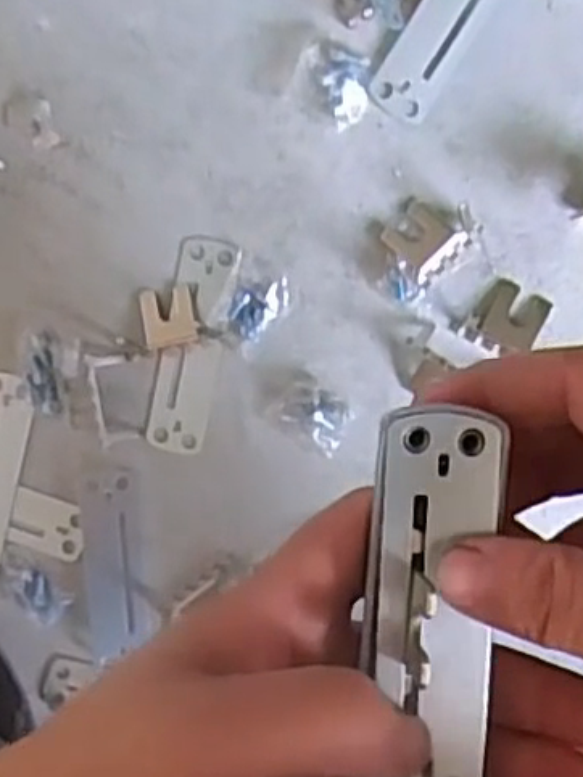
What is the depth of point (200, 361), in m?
0.456
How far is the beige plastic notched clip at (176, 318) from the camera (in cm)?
45.4
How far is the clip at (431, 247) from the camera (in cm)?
44.1
